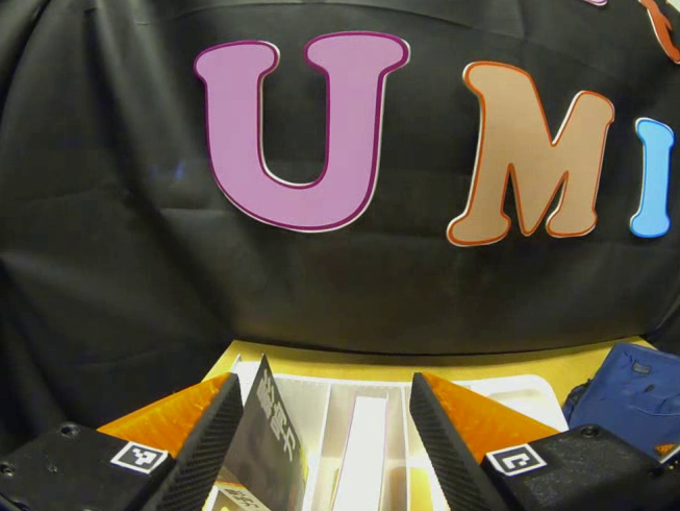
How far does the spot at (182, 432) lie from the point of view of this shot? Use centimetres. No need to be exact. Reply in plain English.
It's about 9 cm away.
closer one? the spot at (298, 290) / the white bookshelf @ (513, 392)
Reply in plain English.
That would be the white bookshelf @ (513, 392).
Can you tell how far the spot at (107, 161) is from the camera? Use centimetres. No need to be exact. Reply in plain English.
The camera is 44 cm from the spot at (107, 161).
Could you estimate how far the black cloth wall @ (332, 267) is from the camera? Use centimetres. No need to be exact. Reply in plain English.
It's about 53 cm away.
